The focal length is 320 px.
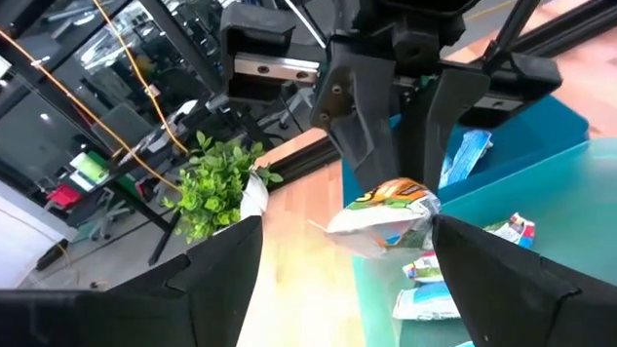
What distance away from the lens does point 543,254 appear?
0.290m

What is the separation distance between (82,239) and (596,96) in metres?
5.277

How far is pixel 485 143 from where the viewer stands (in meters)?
0.394

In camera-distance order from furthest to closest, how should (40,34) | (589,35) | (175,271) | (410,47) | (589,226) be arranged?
(40,34) > (589,35) > (589,226) > (410,47) > (175,271)

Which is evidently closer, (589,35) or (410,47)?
(410,47)

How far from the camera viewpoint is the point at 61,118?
3538 mm

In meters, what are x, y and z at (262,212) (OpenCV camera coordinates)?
(-0.088, 0.076, 0.608)

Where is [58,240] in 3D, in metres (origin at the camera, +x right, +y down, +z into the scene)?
(-3.308, 0.884, 4.133)

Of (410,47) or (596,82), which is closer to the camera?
(410,47)

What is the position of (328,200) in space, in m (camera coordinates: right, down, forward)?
(0.034, 0.045, 0.533)

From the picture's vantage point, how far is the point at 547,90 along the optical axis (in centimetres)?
18.1

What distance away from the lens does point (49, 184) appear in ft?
7.586

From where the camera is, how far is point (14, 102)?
11.407 feet

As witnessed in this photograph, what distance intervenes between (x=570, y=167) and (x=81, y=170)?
2.633 m

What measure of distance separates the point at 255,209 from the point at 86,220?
4651mm

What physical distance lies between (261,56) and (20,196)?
523.5cm

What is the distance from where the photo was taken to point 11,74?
334.4cm

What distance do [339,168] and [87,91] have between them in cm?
390.5

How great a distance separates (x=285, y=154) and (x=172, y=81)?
2.392 metres

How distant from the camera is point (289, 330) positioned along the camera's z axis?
39.0 cm

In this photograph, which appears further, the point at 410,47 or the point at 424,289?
the point at 424,289

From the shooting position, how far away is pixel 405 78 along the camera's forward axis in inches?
7.10

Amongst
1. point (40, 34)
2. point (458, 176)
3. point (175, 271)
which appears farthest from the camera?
point (40, 34)
